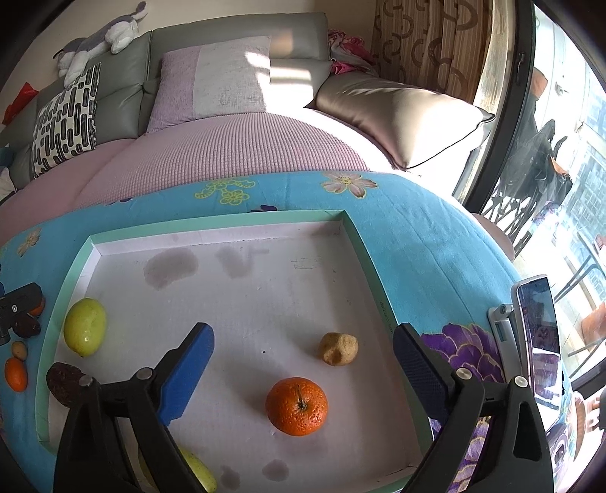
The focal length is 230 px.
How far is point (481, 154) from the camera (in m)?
0.596
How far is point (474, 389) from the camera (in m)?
0.053
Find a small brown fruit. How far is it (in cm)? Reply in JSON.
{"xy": [337, 350], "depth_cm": 13.9}
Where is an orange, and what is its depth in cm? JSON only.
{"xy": [295, 403], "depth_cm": 10.8}
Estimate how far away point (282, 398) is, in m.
0.110
